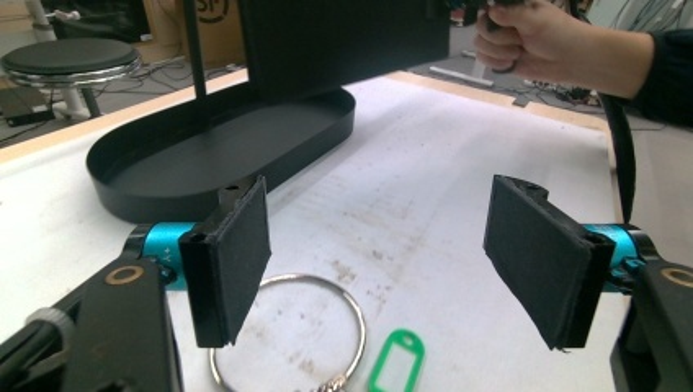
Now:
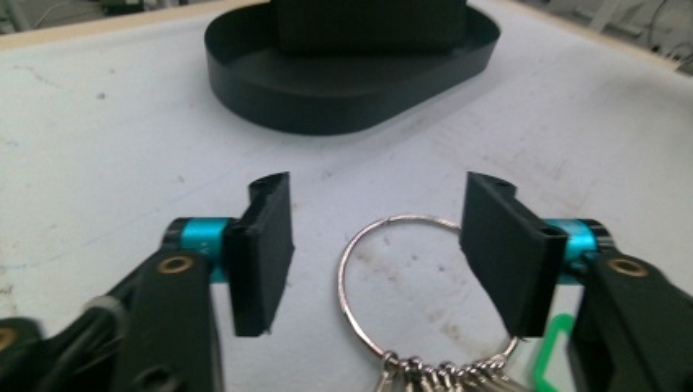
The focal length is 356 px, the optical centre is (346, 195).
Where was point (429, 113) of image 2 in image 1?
[299, 183]
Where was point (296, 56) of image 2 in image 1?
[182, 155]
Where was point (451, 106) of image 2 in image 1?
[319, 174]
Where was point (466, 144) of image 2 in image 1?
[330, 204]
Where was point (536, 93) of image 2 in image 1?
[393, 147]
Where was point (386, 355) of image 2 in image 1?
out of view
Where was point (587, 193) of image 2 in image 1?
[427, 225]
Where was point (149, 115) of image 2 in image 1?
[39, 237]
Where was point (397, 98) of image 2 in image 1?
[265, 179]
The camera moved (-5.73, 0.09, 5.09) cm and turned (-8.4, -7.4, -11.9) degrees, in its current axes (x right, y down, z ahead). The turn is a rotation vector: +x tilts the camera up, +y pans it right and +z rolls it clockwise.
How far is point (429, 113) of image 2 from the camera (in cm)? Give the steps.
Same point in image 1: (299, 183)
Lens distortion: small
With the camera's turn undone = (299, 183) rotated by (8.4, 7.4, 11.9) degrees = (354, 126)
Parallax in x = 354 − 429 = -75 px
Pixels from centre = 354 − 346 = 8 px
Depth = (focal length × move right − pixels from centre × move ahead) ÷ parallax = (356 × (-5.73) − 8 × 5.09) ÷ (-75) = (-2039.88 − 40.72) ÷ (-75) = -2080.6 ÷ (-75) = 27.7 cm
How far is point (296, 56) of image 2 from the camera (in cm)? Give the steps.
Same point in image 1: (182, 155)
Lens distortion: small
With the camera's turn undone = (182, 155) rotated by (8.4, 7.4, 11.9) degrees = (247, 76)
Parallax in x = 247 − 296 = -49 px
Pixels from centre = 247 − 346 = -99 px
Depth = (focal length × move right − pixels from centre × move ahead) ÷ parallax = (356 × (-5.73) − (-99) × 5.09) ÷ (-49) = (-2039.88 − (-503.91)) ÷ (-49) = -1535.97 ÷ (-49) = 31.3 cm
